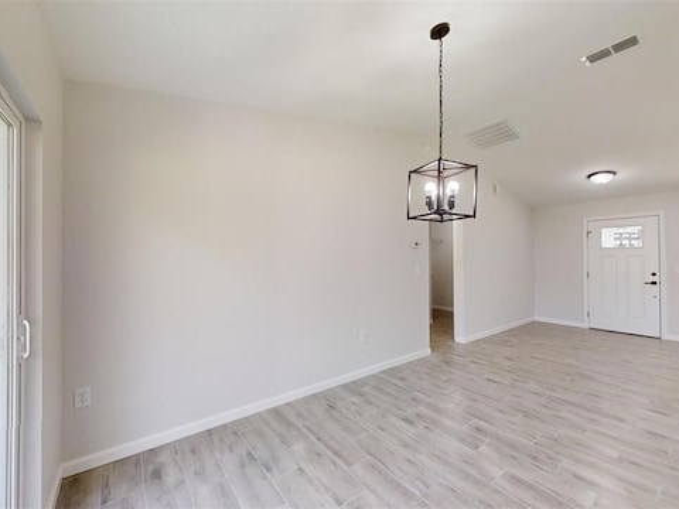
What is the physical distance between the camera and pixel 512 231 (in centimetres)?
575

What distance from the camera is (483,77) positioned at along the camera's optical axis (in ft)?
8.37

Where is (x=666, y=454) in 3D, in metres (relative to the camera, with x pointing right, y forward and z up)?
(2.14, 2.14, -1.31)

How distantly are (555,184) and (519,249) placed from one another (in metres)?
1.33

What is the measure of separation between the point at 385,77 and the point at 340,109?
1.98 feet

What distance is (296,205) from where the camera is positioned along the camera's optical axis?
9.71 feet

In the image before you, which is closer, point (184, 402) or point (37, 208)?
point (37, 208)

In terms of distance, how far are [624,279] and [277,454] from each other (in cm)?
601

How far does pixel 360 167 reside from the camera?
3.44m

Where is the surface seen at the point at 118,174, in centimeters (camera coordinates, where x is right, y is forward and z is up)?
(-147, 216, 53)

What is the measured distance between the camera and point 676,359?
4004 millimetres

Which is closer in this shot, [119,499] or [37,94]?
[37,94]

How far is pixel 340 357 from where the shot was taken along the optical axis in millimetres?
3307

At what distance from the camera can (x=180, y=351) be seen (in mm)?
2387

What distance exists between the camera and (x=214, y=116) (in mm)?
2534

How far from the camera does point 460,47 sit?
7.07 feet

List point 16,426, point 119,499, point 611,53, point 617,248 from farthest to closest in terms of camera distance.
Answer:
1. point 617,248
2. point 611,53
3. point 119,499
4. point 16,426

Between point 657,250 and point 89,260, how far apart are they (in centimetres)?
709

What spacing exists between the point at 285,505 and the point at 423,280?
2869mm

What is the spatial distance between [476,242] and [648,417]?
283 centimetres

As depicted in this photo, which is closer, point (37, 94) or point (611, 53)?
point (37, 94)

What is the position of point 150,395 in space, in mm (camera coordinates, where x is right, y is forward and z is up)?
(-1323, 2273, -985)

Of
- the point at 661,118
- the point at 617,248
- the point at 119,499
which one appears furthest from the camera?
the point at 617,248
